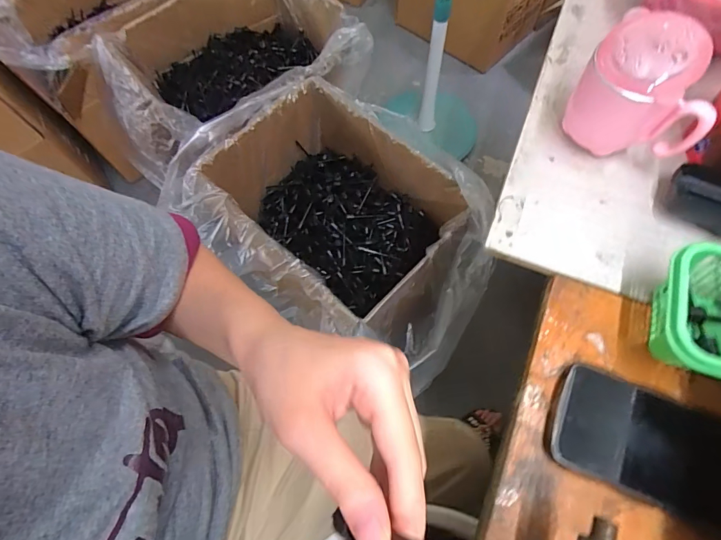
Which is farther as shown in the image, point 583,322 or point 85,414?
point 583,322

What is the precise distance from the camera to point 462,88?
4.207 feet

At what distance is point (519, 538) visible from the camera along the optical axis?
28.4 cm

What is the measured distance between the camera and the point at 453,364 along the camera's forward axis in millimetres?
1014

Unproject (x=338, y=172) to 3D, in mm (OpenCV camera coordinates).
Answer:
(-47, -212, 871)

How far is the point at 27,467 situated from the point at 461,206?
0.679 m

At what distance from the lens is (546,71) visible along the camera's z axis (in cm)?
44.6

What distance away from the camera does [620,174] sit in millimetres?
393

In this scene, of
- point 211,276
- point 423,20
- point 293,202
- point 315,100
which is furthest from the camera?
point 423,20

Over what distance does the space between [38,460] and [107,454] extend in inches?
1.58

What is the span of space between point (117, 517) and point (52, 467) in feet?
0.155

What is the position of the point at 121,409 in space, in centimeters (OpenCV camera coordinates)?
(-14.0, 8.2, 23.5)

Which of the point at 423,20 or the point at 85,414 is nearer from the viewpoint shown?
the point at 85,414

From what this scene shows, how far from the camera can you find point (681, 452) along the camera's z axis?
11.35 inches

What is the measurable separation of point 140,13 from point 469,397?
3.912ft

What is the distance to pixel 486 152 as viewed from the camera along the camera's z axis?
1.256 metres

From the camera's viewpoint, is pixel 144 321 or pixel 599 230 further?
pixel 599 230

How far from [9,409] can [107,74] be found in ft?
3.248

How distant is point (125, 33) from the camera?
933 mm

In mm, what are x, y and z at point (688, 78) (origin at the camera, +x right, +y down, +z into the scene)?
(257, -150, 314)

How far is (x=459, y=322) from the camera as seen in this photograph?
63.2 centimetres

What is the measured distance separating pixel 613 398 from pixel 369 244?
558 millimetres

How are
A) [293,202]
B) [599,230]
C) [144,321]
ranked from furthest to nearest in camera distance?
[293,202], [599,230], [144,321]
